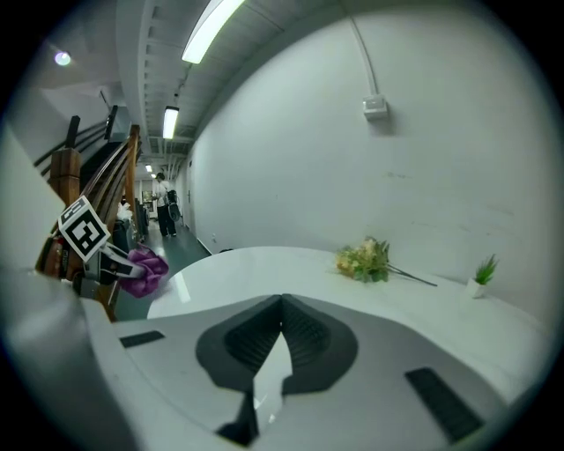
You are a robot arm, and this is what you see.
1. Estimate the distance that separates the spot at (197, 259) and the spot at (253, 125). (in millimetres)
Close to 1945 millimetres.
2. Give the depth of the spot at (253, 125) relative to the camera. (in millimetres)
That's 846 millimetres.
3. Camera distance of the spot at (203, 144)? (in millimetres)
1797 millimetres.
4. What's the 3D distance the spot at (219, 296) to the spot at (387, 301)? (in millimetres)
I'd say 373 millimetres.
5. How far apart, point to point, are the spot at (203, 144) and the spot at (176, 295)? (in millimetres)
Best guess: 2435 millimetres.
